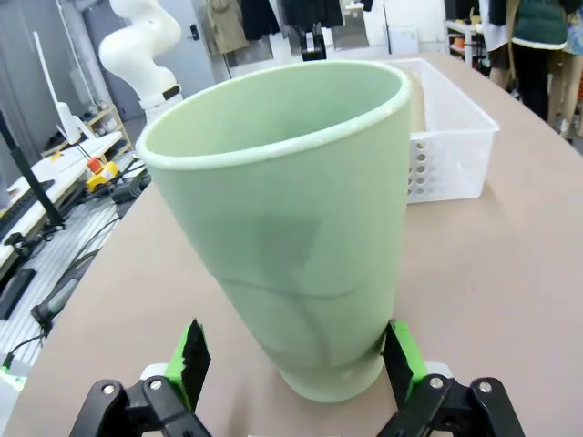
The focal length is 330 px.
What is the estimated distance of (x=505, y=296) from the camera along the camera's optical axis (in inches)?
7.61

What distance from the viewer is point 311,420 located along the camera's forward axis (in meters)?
0.16

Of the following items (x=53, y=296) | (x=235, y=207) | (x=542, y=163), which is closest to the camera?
(x=235, y=207)

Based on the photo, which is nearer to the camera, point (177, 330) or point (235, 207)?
point (235, 207)

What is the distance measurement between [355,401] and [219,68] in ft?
13.24

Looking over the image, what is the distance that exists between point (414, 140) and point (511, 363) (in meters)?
0.17

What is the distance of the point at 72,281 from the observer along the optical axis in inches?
18.39

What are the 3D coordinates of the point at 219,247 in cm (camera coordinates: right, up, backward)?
(-2.0, -0.5, -8.5)

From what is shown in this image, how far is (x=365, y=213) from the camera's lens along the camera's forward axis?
3.08 inches

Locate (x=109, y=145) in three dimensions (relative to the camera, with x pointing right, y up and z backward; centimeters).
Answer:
(-64.9, 29.0, -100.7)

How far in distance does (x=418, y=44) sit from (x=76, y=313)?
13.129ft

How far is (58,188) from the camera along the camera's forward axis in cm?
79.8

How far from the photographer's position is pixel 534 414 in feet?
0.42

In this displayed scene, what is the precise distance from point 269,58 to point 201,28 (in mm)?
882

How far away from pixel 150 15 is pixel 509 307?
35.15 inches

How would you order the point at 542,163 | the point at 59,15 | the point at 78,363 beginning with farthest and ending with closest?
the point at 59,15 > the point at 542,163 > the point at 78,363

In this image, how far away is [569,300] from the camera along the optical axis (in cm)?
17.2

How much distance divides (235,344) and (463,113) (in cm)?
30.1

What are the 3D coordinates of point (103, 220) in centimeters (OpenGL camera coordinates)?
(-45.7, 1.7, -69.7)

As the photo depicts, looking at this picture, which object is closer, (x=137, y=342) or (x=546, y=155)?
(x=137, y=342)

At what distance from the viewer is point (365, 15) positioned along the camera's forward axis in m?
3.04

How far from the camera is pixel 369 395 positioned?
0.17 metres

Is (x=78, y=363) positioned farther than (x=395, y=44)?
No
